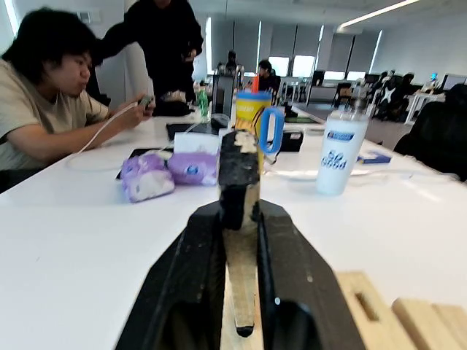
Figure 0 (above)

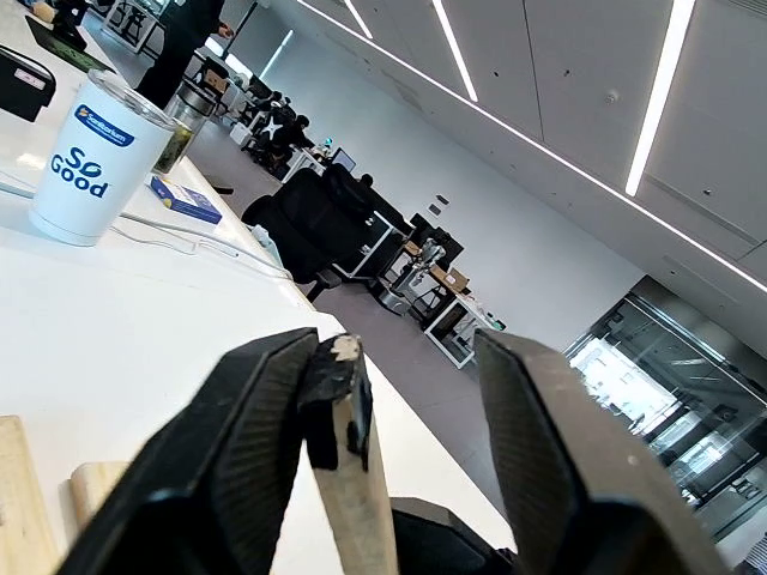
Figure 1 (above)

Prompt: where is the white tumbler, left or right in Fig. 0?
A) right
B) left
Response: A)

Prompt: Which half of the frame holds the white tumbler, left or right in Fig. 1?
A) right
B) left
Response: B)

